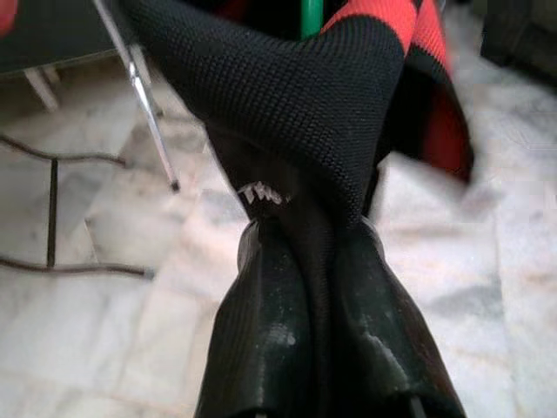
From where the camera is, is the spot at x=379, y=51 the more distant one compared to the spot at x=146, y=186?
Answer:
no
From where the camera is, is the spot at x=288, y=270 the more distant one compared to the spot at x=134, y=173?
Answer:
no
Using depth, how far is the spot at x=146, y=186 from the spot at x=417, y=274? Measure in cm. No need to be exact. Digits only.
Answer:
84
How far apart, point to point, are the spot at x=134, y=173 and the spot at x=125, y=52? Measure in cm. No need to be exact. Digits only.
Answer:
38
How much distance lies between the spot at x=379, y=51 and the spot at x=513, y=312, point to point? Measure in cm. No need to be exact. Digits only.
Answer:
96
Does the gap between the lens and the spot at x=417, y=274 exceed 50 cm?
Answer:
yes
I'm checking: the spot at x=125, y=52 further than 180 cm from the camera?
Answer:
no
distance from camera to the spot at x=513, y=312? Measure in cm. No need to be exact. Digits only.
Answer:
82
